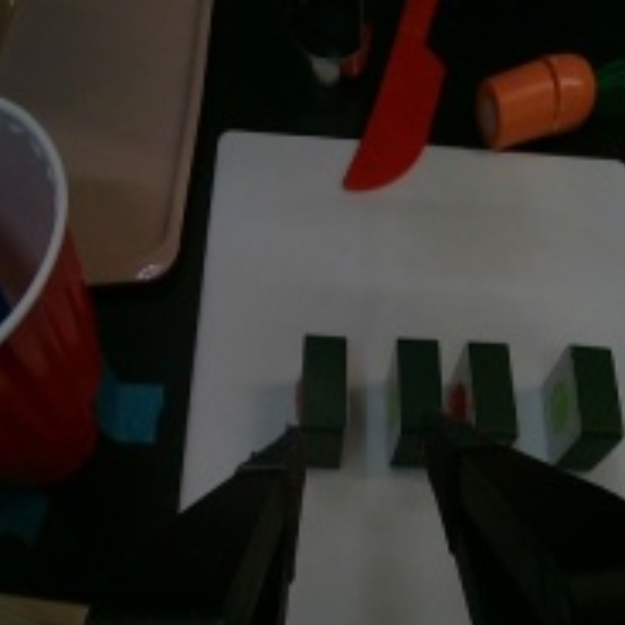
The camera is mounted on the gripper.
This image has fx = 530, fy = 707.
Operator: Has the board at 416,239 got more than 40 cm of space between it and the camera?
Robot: No
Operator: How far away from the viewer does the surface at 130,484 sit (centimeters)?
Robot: 24.0
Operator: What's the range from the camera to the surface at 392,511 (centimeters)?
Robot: 23.3
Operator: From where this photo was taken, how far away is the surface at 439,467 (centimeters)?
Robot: 13.1
